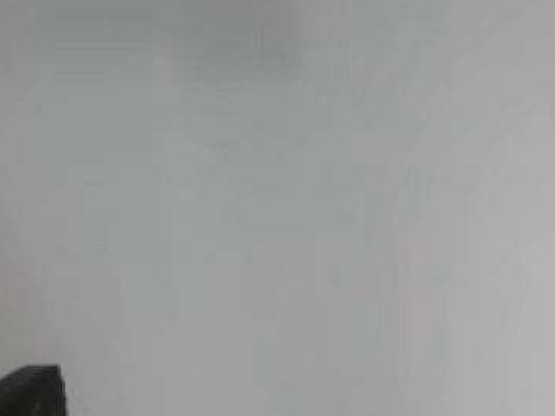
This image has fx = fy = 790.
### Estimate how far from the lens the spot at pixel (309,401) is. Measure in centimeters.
Roughly 29 cm from the viewpoint.

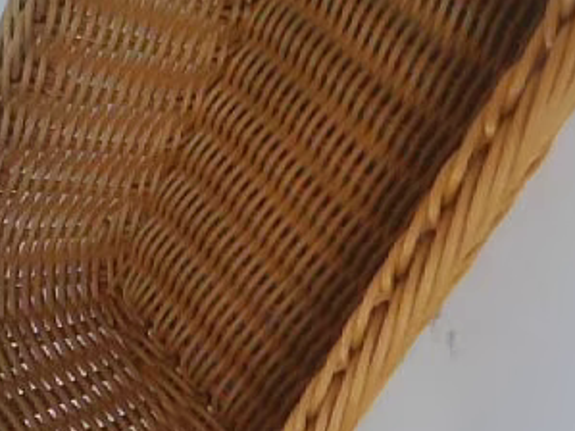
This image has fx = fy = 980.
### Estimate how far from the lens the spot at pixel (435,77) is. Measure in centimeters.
Roughly 31 cm from the viewpoint.

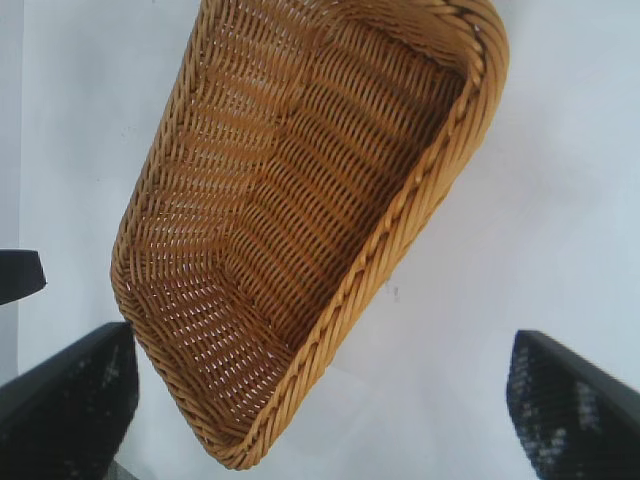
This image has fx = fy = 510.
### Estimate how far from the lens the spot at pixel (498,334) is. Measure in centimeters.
Roughly 28 cm from the viewpoint.

